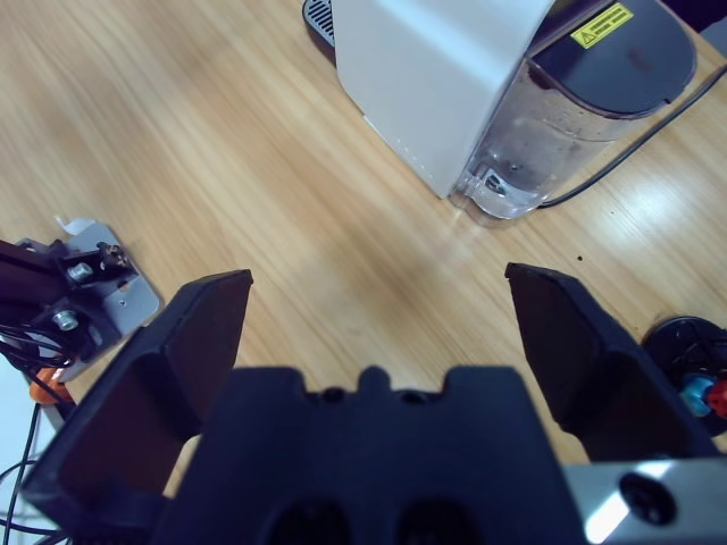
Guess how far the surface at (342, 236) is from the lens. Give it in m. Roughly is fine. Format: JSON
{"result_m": 0.33}
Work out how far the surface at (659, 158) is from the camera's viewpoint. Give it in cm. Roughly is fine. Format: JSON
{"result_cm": 36}
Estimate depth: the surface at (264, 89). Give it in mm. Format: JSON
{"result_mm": 358}
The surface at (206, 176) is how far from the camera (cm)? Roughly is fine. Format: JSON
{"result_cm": 34}
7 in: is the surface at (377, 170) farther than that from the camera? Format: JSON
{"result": true}
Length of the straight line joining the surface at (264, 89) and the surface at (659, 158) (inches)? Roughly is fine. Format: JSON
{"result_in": 17}
